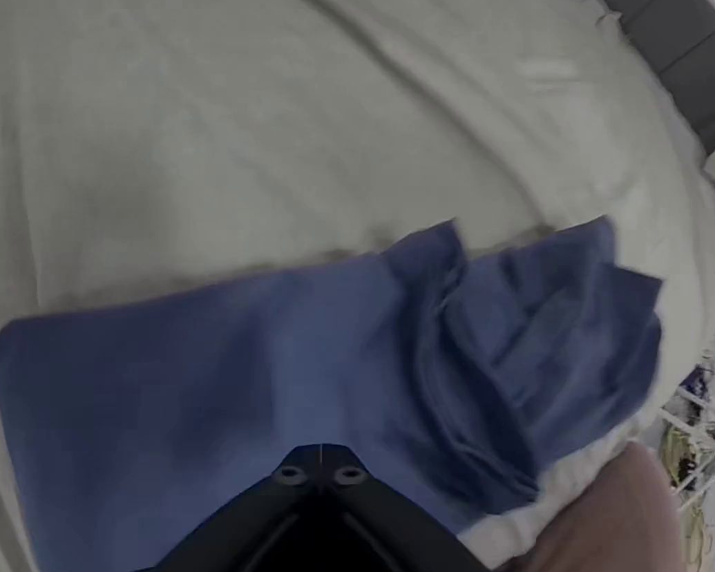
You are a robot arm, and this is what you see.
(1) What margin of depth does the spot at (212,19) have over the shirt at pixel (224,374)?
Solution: 0.088 meters
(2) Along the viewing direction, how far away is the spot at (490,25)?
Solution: 0.413 meters
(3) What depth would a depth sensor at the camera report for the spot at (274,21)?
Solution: 0.252 meters
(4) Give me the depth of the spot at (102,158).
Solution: 0.170 meters
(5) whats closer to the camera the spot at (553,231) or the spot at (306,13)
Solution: the spot at (306,13)
